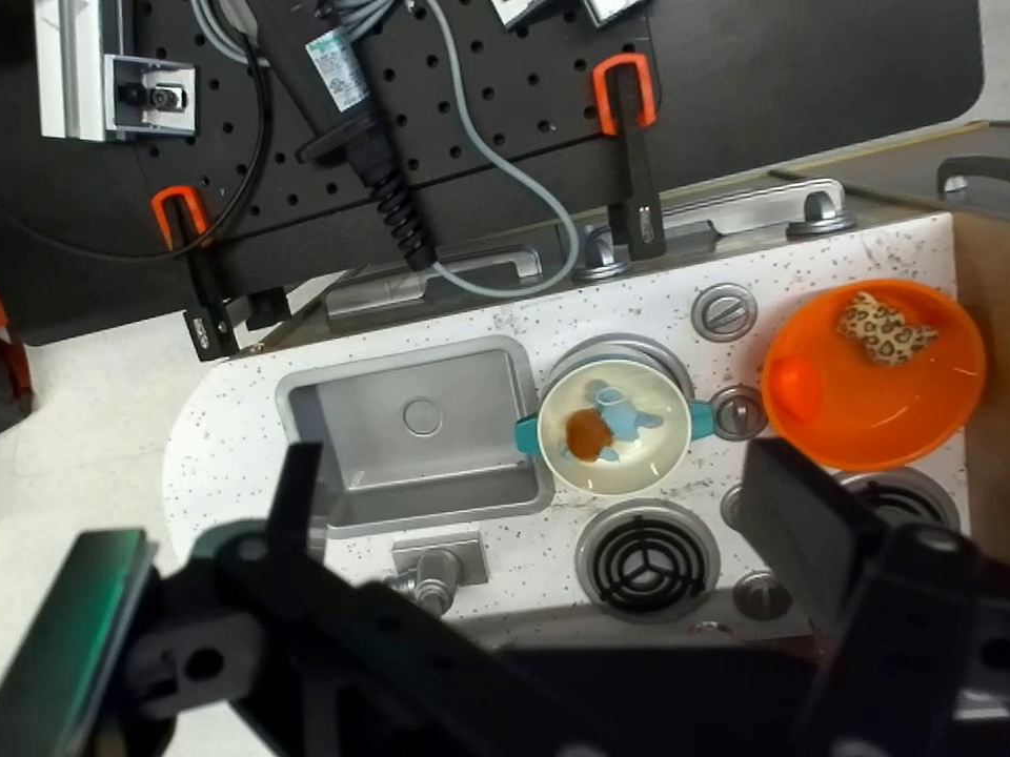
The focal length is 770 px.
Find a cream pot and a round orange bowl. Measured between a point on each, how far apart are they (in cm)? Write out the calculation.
Cream pot: pixel (633, 469), depth ≈ 68.0 cm
Round orange bowl: pixel (881, 431), depth ≈ 64.0 cm
Gap in the image plane ≈ 19.7 cm
Depth gap = 68.0 − 64.0 = 4.0 cm
Straight-line distance = √(gap in the image plane² + depth gap²) = √(19.7² + 4.0²) = 20.1 cm
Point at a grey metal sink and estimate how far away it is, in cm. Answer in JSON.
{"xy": [386, 410], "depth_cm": 83.6}
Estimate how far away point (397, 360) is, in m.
0.75
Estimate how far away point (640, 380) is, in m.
0.66
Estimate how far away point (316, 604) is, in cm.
10.0
